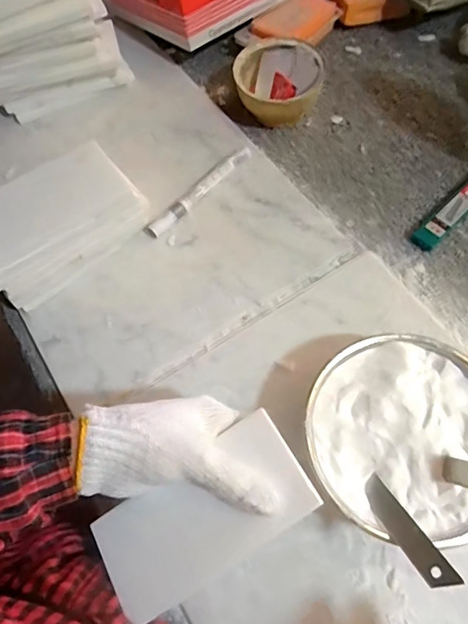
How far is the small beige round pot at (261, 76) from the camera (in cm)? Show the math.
Endpoints: (233, 78), (324, 78)
Physical span: about 10.5 cm
Apparent span = 324 - 233 = 91 px
Focal length: about 480 px
Distance = focal length * physical span / apparent span = 480 * 10.5 / 91 = 55.4 cm
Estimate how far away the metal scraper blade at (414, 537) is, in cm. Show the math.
Endpoints: (366, 480), (453, 586)
Physical span: about 8.7 cm
Apparent span = sqrt((453 - 366)^2 + (586 - 480)^2) = 137 px
Distance = focal length * physical span / apparent span = 480 * 8.7 / 137 = 30.5 cm
